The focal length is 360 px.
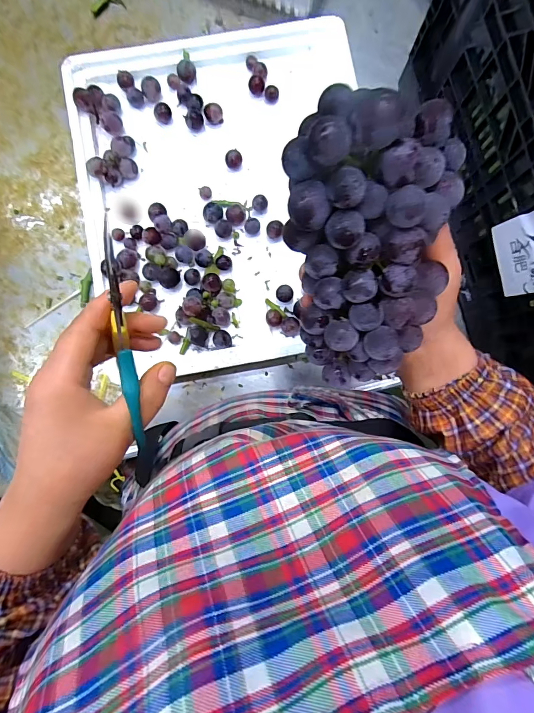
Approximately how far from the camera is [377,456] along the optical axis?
22.0 cm

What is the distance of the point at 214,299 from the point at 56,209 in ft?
0.864

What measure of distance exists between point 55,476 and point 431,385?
0.283 metres

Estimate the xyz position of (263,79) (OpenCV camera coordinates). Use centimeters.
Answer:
(-0.4, -37.8, 49.1)

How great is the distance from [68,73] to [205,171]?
20.9cm

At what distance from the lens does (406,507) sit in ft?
0.628

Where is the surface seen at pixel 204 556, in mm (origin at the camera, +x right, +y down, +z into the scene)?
(-34, 108, 195)

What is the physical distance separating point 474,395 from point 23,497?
1.077ft

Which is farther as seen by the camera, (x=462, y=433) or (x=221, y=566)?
(x=462, y=433)

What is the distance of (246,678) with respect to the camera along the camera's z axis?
14.8 cm

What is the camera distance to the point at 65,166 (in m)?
0.503

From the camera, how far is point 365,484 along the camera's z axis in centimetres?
20.7

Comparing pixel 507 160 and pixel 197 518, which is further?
pixel 507 160

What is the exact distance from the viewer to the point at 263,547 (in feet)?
0.647

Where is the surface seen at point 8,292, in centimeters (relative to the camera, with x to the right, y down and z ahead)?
(-35.4, -8.8, 49.4)

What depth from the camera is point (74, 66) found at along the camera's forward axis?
47.5cm

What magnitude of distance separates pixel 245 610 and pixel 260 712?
0.036 metres

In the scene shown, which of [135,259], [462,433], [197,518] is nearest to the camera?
[197,518]

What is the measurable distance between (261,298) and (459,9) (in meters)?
0.370

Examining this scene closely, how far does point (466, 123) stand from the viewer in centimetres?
40.3

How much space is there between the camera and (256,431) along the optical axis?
26.7 cm

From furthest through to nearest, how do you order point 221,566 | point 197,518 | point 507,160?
point 507,160
point 197,518
point 221,566
